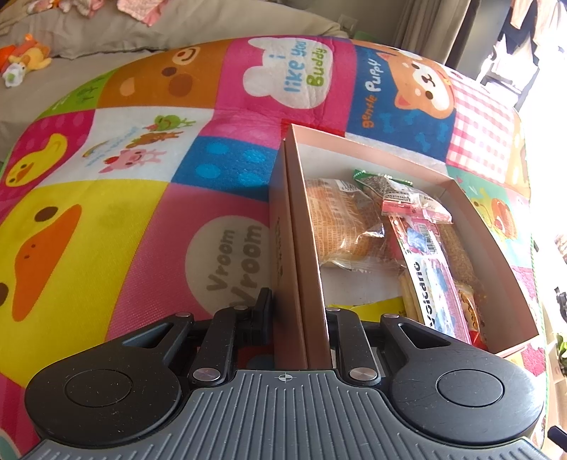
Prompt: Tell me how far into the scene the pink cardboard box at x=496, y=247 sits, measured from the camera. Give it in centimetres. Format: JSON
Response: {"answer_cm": 17.9}

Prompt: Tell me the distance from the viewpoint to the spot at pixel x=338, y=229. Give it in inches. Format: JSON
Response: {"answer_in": 6.9}

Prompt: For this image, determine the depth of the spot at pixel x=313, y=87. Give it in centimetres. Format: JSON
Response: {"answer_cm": 34.3}

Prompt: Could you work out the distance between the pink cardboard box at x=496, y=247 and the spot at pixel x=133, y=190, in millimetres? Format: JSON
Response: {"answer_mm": 317}

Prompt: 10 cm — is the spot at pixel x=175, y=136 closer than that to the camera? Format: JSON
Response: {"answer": false}

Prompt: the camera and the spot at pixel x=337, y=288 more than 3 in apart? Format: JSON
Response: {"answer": true}

